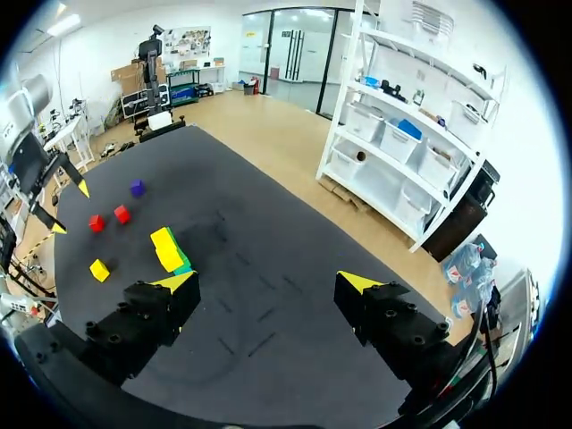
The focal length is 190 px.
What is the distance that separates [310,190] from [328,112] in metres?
2.176

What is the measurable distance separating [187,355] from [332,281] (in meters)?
0.295

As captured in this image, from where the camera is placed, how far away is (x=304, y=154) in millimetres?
2056

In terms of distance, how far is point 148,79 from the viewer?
1.354 metres

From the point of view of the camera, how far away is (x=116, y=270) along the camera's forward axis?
0.904ft

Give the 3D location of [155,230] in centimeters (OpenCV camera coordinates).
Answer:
(-26.3, 4.9, 36.2)

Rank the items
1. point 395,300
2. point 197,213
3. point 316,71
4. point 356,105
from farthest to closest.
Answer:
point 316,71 → point 356,105 → point 197,213 → point 395,300

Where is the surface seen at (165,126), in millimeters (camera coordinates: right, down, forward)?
(-1351, -1024, 1931)

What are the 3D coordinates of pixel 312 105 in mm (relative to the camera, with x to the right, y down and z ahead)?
(726, -1920, 3130)

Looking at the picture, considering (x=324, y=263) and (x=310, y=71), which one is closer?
(x=324, y=263)

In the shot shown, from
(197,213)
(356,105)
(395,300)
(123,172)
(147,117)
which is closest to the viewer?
(395,300)

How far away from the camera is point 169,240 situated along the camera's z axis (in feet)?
0.834

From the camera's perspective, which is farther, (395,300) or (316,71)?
(316,71)

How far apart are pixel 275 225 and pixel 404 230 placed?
53.30 inches

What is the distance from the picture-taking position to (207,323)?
0.837 feet

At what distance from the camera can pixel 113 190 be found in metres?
0.419

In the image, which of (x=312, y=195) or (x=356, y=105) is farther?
(x=312, y=195)

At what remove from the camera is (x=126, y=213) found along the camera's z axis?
35.2 centimetres

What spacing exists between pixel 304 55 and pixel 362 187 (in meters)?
2.854

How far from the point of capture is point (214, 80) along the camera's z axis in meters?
3.380

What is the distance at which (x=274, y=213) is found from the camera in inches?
17.20

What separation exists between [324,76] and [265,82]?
1.454 m

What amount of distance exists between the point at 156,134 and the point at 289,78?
8.821ft
